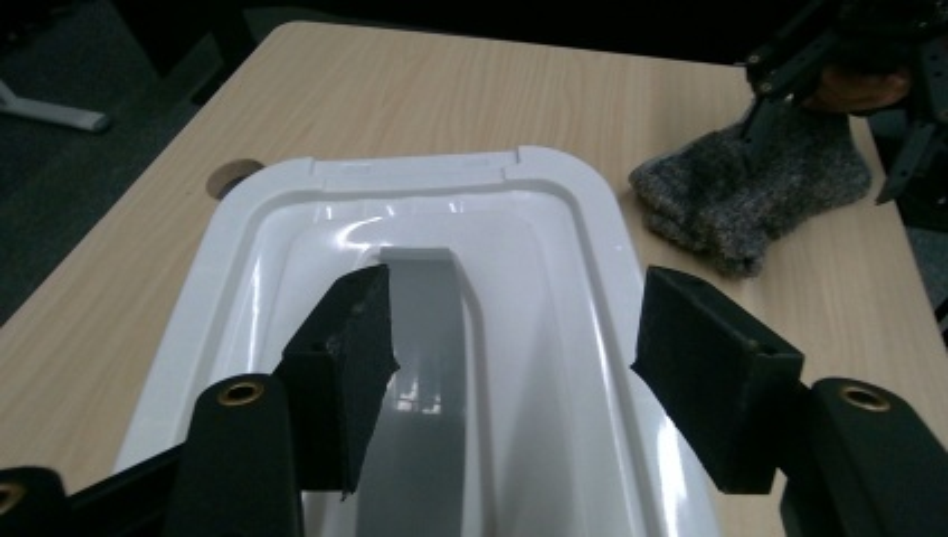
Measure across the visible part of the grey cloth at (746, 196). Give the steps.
Actual size: about 15.6 cm
Endpoints: (663, 235), (854, 147)
Apparent size = sqrt((854 - 663)^2 + (235 - 147)^2) = 210 px
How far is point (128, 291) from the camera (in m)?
0.341
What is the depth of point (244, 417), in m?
0.060
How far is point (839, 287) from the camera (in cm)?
32.6
